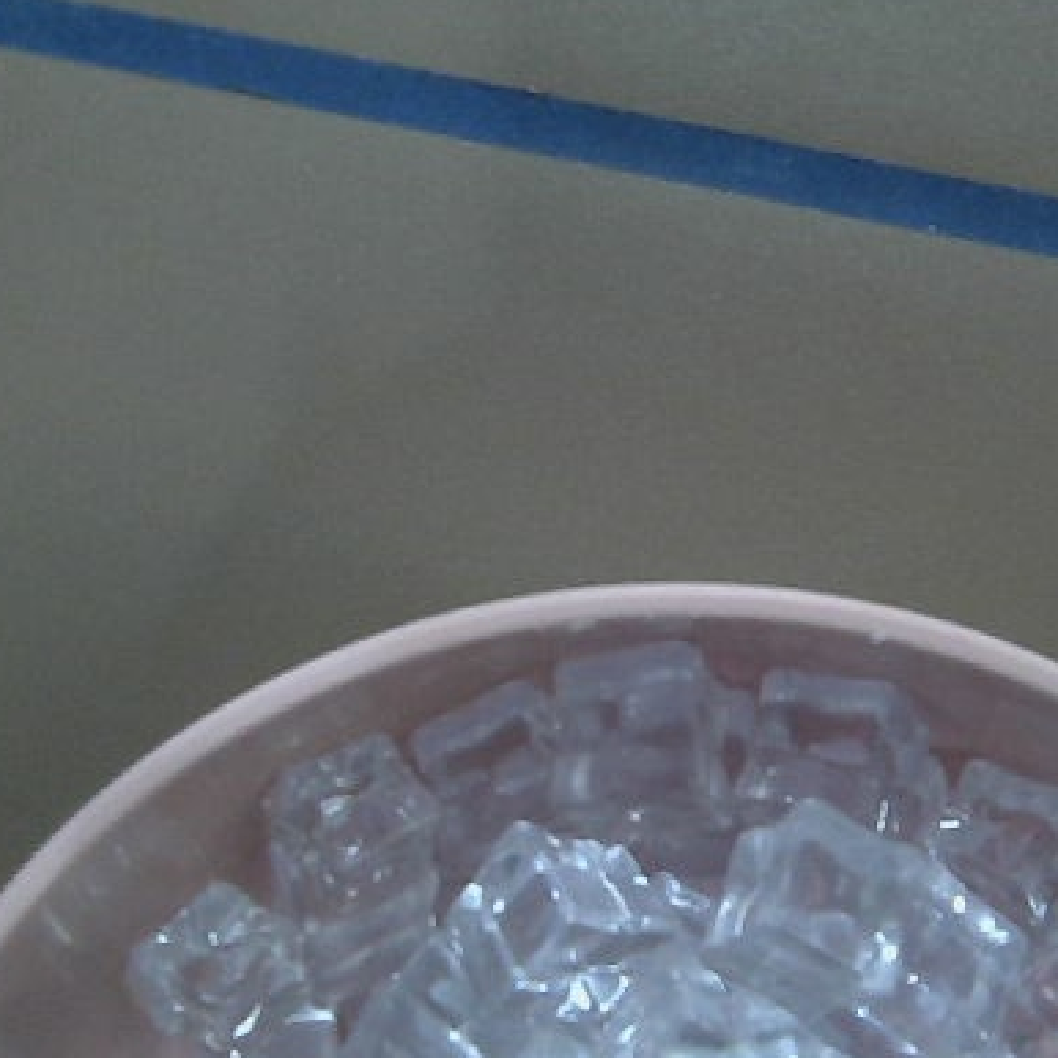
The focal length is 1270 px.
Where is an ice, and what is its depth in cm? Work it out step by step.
Location: (217, 971)
Opposite edges: (158, 1027), (282, 919)
Size in pixels = √((282 − 158)² + (1027 − 919)²) = 164 px
Actual size ≈ 2.5 cm
Distance = focal length × actual size / size in pixels = 1270 × 2.5 / 164 = 19.4 cm
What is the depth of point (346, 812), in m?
0.190
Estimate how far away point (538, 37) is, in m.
0.220
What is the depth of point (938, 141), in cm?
22.2
